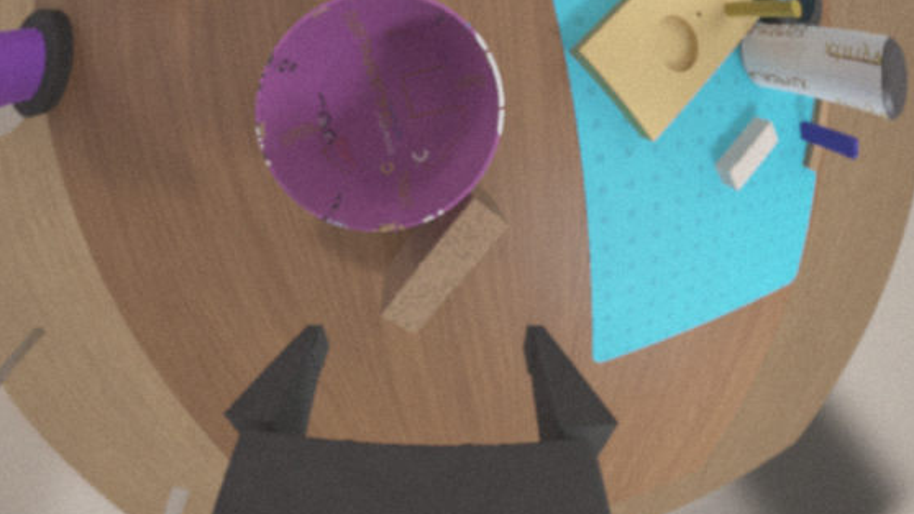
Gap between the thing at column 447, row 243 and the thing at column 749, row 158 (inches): 7 inches
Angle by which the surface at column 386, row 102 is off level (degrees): 0 deg
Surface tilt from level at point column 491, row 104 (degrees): 86 deg
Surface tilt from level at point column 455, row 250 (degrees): 0 deg
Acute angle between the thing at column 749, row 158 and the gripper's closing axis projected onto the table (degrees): 48 deg
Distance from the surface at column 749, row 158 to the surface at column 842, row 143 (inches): 5 inches
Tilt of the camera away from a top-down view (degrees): 27 deg
